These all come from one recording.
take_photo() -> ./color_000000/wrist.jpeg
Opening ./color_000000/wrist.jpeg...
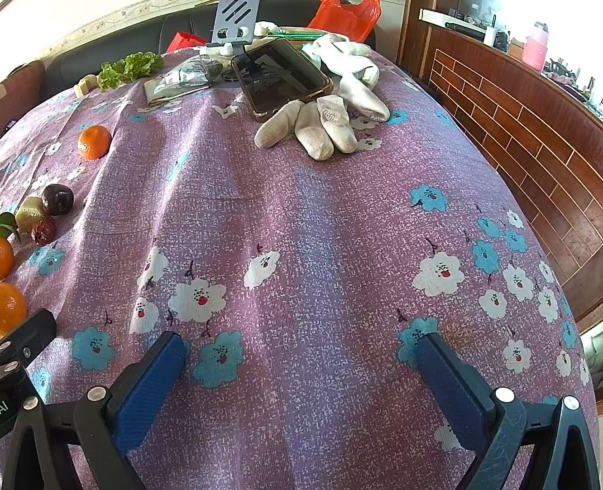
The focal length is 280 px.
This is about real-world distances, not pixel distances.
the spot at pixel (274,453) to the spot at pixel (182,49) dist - 0.627 m
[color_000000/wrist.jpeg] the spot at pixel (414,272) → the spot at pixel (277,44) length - 0.314 m
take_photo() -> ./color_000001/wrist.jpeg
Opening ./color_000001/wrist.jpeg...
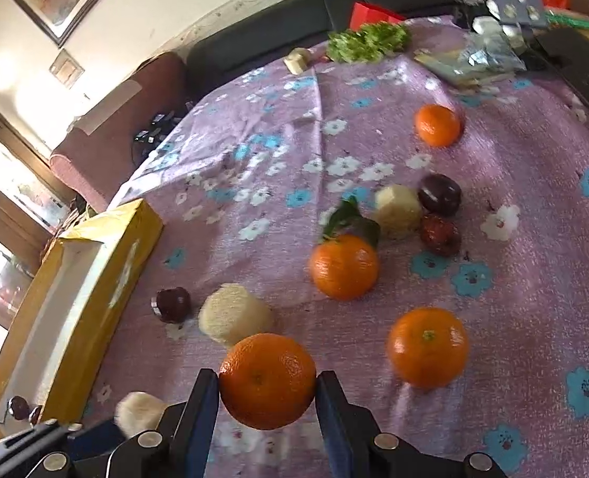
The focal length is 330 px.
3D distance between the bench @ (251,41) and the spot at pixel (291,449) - 1.606 m
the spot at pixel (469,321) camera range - 0.136 m
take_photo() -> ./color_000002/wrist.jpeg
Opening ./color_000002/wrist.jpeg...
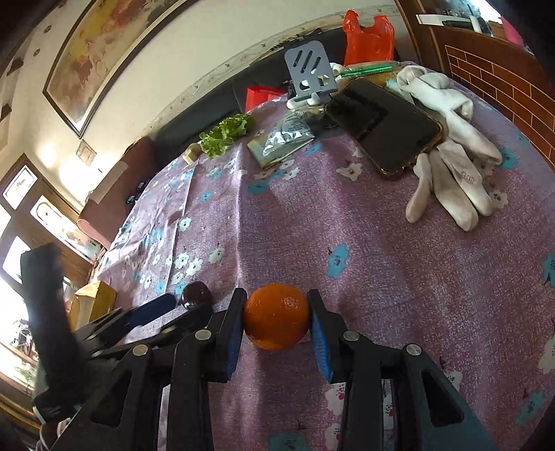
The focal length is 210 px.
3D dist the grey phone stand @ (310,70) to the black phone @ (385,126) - 0.126 m
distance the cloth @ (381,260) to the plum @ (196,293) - 0.147 m
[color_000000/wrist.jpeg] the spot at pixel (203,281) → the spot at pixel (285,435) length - 0.078 m
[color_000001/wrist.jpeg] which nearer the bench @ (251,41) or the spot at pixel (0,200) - the bench @ (251,41)
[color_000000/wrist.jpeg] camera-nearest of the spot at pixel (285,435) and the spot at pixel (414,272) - the spot at pixel (285,435)
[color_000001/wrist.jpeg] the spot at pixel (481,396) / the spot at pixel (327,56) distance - 0.532 m
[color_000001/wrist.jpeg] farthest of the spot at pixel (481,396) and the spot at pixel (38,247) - the spot at pixel (38,247)
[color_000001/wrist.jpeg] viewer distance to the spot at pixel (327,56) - 0.487 m
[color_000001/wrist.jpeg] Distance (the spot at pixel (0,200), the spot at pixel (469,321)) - 3.435 m
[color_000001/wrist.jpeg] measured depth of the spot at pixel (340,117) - 0.314 m
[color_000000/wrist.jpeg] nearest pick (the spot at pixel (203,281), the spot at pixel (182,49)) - the spot at pixel (203,281)
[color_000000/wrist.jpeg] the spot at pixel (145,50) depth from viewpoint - 0.959 m
